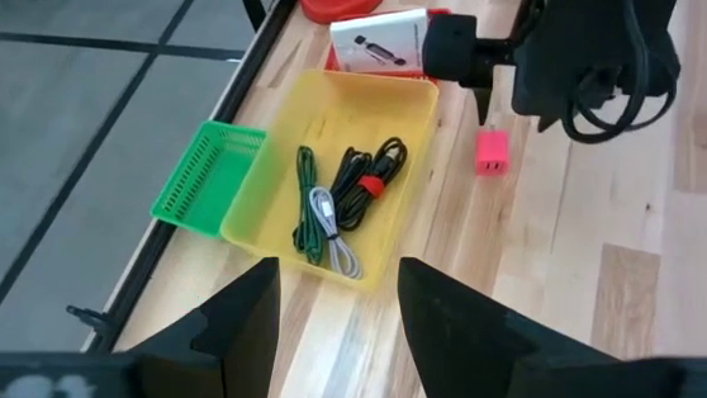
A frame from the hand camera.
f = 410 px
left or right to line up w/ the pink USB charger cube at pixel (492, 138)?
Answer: Right
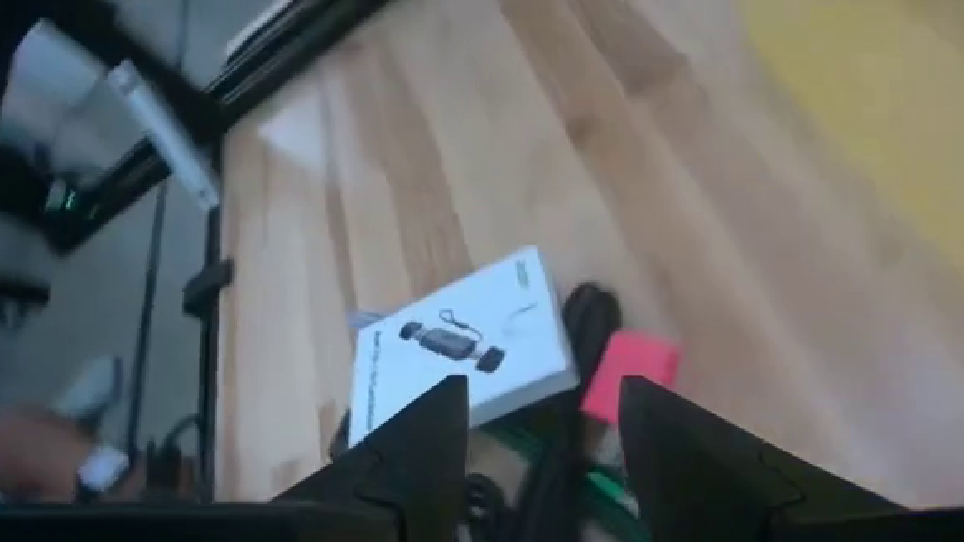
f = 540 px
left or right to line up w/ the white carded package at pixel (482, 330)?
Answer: Left
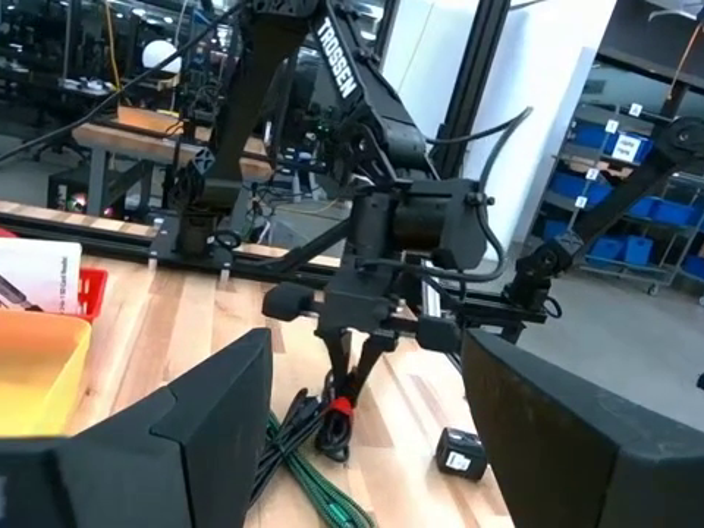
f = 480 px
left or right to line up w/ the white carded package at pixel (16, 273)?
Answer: Left
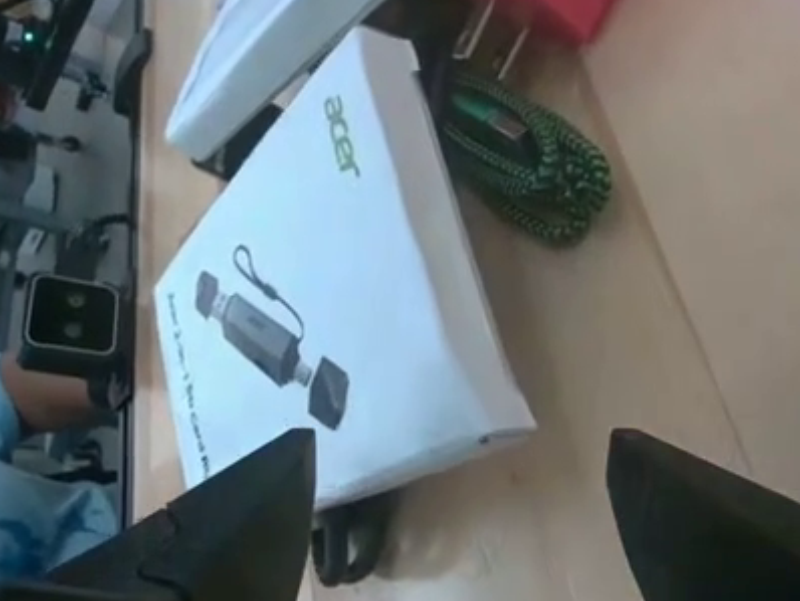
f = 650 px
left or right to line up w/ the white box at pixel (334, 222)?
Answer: Left
